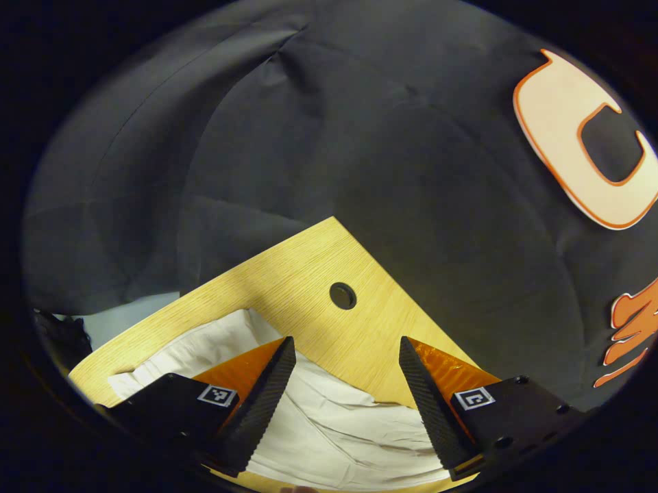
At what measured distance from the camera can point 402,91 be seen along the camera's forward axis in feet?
0.721

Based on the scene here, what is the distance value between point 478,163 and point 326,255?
0.318 metres

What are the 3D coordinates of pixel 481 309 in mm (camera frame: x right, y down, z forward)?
(285, 136, 325)

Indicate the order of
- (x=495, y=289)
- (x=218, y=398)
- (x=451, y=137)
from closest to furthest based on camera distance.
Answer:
(x=218, y=398)
(x=451, y=137)
(x=495, y=289)

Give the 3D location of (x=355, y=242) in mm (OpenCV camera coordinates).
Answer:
(56, -11, 463)

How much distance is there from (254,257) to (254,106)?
0.937ft

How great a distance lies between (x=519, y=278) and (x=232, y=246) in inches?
23.45

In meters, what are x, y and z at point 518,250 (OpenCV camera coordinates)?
(0.280, 0.005, 0.237)

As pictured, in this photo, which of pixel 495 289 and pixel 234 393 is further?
pixel 495 289

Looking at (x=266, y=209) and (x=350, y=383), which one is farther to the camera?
(x=266, y=209)

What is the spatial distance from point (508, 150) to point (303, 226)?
1.393 ft

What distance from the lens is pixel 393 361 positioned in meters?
0.321

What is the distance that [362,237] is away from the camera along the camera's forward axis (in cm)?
43.7

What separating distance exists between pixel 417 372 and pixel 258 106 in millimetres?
413

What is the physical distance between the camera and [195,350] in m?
0.204

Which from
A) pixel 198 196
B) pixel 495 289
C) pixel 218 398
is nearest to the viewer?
pixel 218 398

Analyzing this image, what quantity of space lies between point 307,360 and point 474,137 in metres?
0.413

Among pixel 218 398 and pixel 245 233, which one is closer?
pixel 218 398

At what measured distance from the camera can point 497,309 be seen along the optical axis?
0.975 feet

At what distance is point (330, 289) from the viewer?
1.230 feet

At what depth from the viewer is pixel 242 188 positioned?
0.401 m

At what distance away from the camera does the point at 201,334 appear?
222 mm

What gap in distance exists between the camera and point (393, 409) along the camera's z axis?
0.806ft
